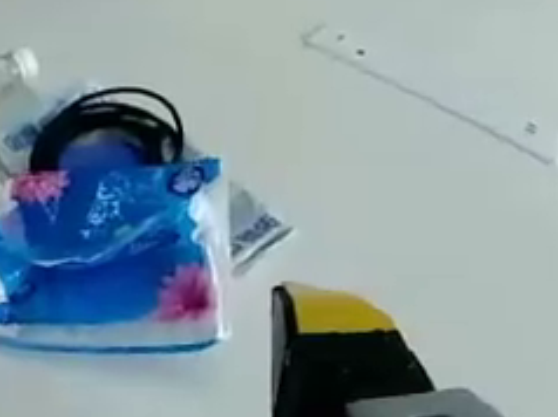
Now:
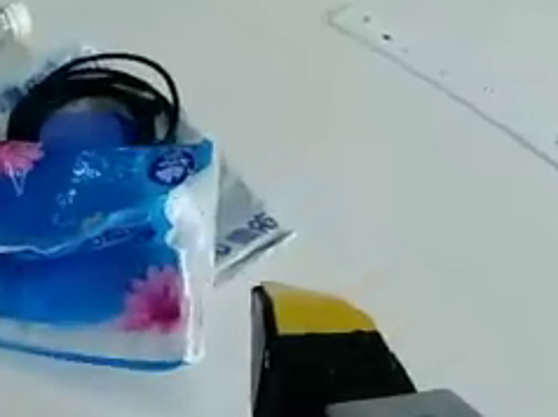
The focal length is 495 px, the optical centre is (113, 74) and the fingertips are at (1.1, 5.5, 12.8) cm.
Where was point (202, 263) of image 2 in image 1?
[222, 258]
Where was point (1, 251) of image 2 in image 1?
[46, 266]
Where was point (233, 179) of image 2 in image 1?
[237, 189]
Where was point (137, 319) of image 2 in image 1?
[171, 311]
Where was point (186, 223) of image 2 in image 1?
[207, 223]
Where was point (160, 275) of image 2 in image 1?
[187, 271]
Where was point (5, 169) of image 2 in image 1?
[37, 197]
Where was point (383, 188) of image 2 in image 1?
[368, 186]
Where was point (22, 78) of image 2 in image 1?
[35, 117]
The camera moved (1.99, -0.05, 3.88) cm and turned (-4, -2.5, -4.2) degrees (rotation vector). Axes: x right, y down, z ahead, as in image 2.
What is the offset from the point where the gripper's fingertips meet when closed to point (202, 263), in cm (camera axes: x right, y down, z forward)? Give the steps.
Same point in image 1: (222, 258)
Lens distortion: noticeable, but triangulation still works here
Corrected for the turn = (222, 258) rotated by (4, 2.5, 4.2) degrees = (230, 229)
Parallax in y = 229 - 263 = -34 px
Pixels from centre = 229 - 74 = 155 px
Depth = (focal length * move down - pixels from centre * move ahead) / parallax = (495 * (-0.05) - 155 * 3.88) / (-34) = (-24.75 - 601.4) / (-34) = -626.15 / (-34) = 18.4 cm
Right of the camera ~ 3.5 cm
Down from the camera ~ 7.5 cm
Offset = (right, down, depth) - fingertips = (3.5, 7.5, 18.4) - (1.1, 5.5, 12.8) = (2.4, 2.0, 5.6) cm
Would closing now pinch that exact spot? no
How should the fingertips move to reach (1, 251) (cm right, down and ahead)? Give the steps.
Same point in image 1: (46, 266)
Lens distortion: noticeable, but triangulation still works here
Corrected for the turn = (46, 266) rotated by (4, 2.5, 4.2) degrees = (57, 222)
Parallax in x = 57 - 1 = 56 px
Pixels from centre = 57 - 113 = -56 px
Depth = (focal length * move right - pixels from centre * move ahead) / parallax = (495 * 1.99 - (-56) * 3.88) / 56 = (985.05 - (-217.28)) / 56 = 1202.33 / 56 = 21.5 cm
Right of the camera ~ -5.2 cm
Down from the camera ~ 8.2 cm
Offset = (right, down, depth) - fingertips = (-5.2, 8.2, 21.5) - (1.1, 5.5, 12.8) = (-6.3, 2.7, 8.7) cm
Would closing now pinch that exact spot? no
